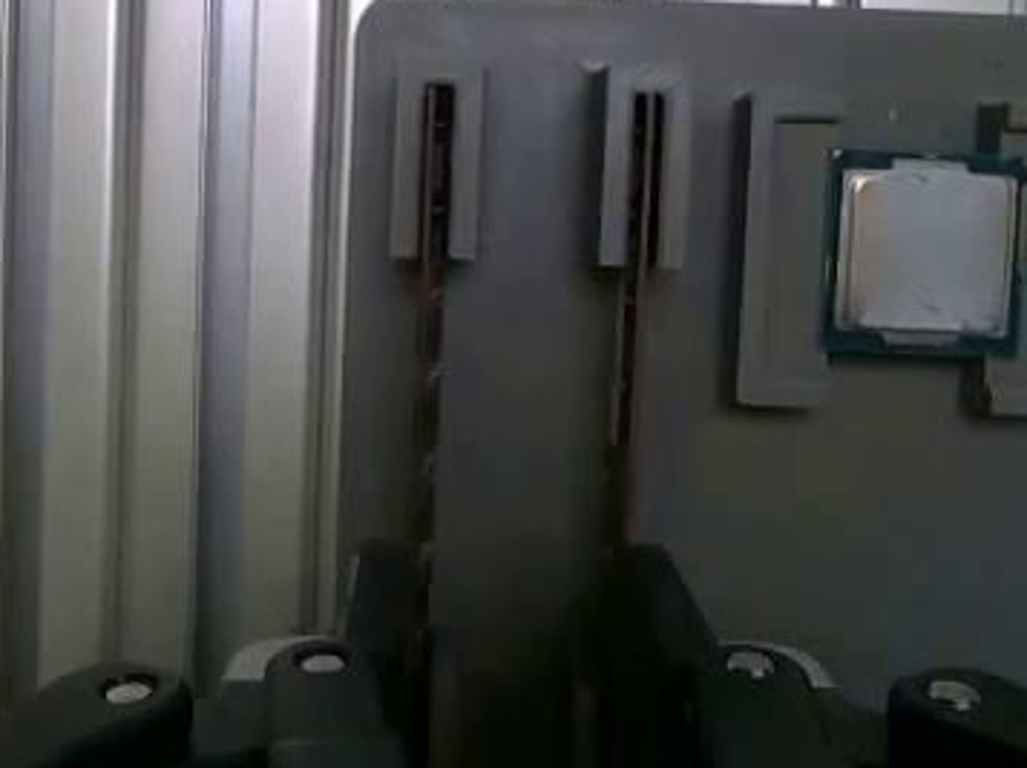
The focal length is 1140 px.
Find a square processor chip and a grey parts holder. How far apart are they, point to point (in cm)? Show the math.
Square processor chip: at (924, 228), depth ≈ 20.4 cm
Grey parts holder: at (878, 516), depth ≈ 21.9 cm
Gap across the image ≈ 5.6 cm
Depth gap = 21.9 - 20.4 = 1.5 cm
Straight-line distance = sqrt(gap across the image^2 + depth gap^2) = sqrt(5.6^2 + 1.5^2) = 5.8 cm
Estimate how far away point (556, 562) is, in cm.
21.9
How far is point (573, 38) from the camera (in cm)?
21.5
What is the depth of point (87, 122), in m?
0.223
